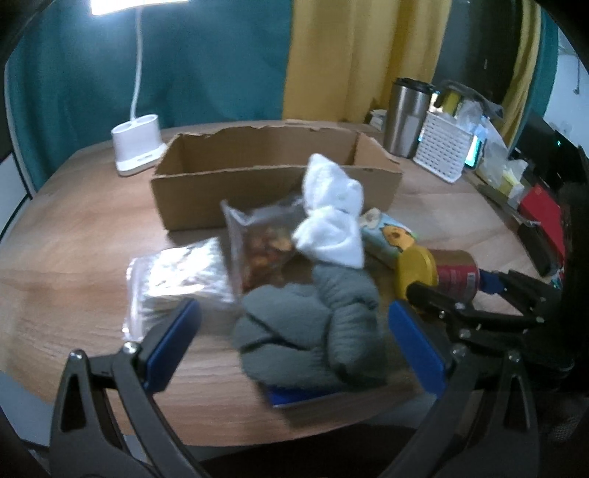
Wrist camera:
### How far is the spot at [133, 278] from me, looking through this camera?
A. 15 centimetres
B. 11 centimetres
A

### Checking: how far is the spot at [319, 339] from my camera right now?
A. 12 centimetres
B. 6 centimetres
A

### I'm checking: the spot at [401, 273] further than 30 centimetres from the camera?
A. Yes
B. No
B

